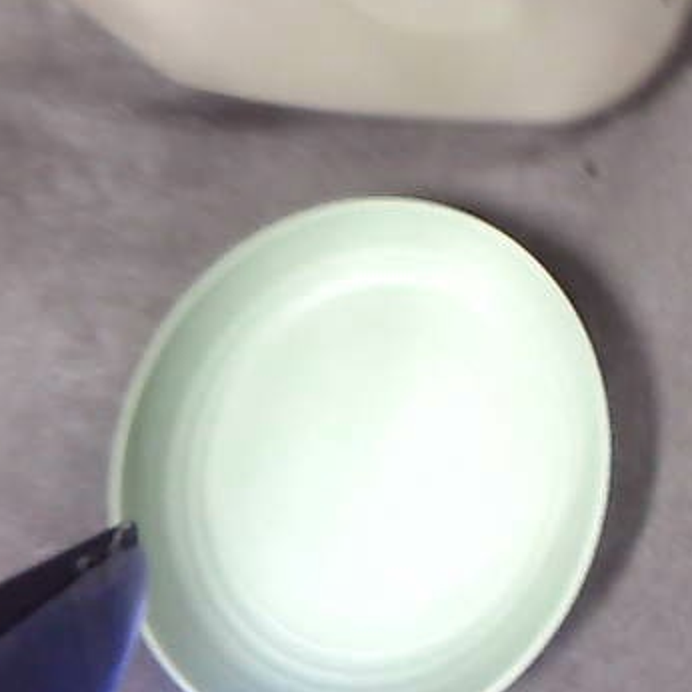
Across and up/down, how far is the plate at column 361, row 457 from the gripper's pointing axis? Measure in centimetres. 3.9 cm left, 8.3 cm down.
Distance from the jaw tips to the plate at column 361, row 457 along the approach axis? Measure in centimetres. 19.6 cm.
